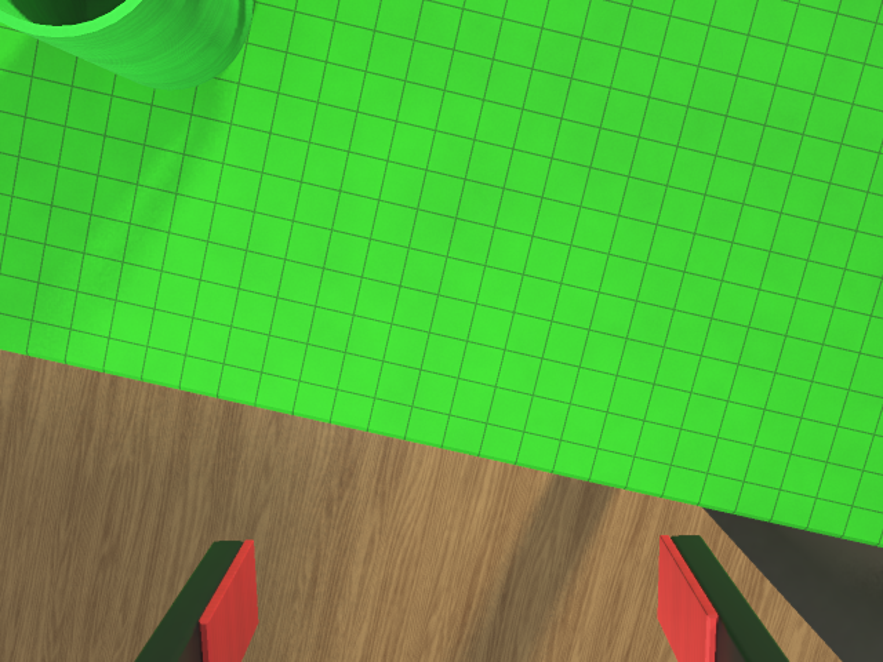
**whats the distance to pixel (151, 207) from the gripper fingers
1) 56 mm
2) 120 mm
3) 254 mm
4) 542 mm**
3

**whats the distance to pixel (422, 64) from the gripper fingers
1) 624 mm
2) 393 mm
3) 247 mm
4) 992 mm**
3

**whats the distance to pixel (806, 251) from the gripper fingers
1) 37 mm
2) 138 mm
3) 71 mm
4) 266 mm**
4

